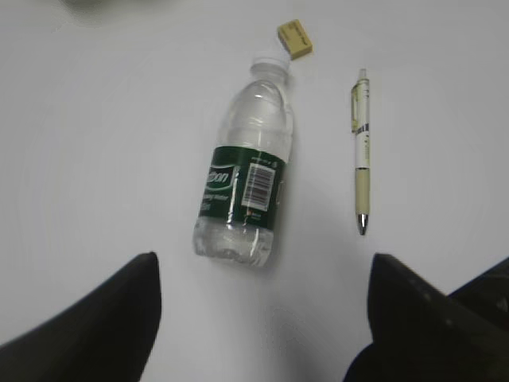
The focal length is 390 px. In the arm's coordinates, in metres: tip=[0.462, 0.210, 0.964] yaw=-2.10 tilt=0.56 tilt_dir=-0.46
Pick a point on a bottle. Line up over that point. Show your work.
Bottle: at (234, 227)
Spot straight below the gripper: (269, 267)
Gap right in the picture ~ -0.024 m
Gap up in the picture ~ 0.029 m
Picture right, in the arm's axes = (cos(yaw), sin(yaw)) = (cos(-2.10), sin(-2.10)) = (-0.505, -0.863)
Picture up, in the arm's axes = (-sin(yaw), cos(yaw)) = (0.863, -0.505)
Move = gap right * picture right + gap up * picture up = -0.024 * (-0.505, -0.863) + 0.029 * (0.863, -0.505) = (0.037, 0.006) m
New position = tip + move = (0.462, 0.210) + (0.037, 0.006) = (0.499, 0.216) m
Distance to move = sqrt(0.037**2 + 0.006**2) = 0.037 m
Lined up already (within 0.02 m)? 0.037 >= 0.02, so no
